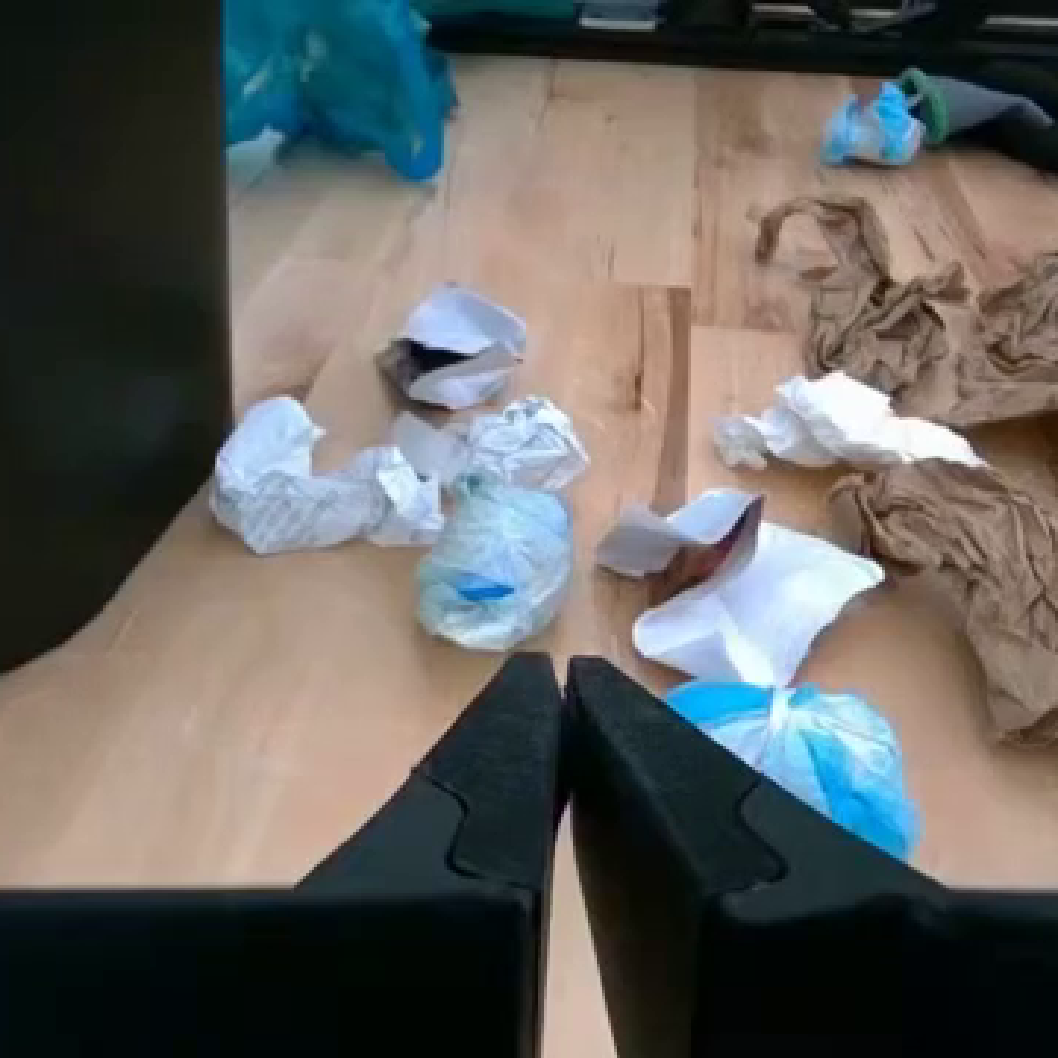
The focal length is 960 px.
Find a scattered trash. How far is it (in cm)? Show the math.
Location: (762, 583)
Endpoints: (616, 528), (812, 641)
Apparent size = sqrt((812 - 616)^2 + (641 - 528)^2) = 226 px
Real size: about 5.8 cm
Distance from the camera = focal length * real size / apparent size = 960 * 5.8 / 226 = 24.6 cm
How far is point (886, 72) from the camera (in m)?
0.63
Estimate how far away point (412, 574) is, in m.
0.27
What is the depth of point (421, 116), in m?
0.46
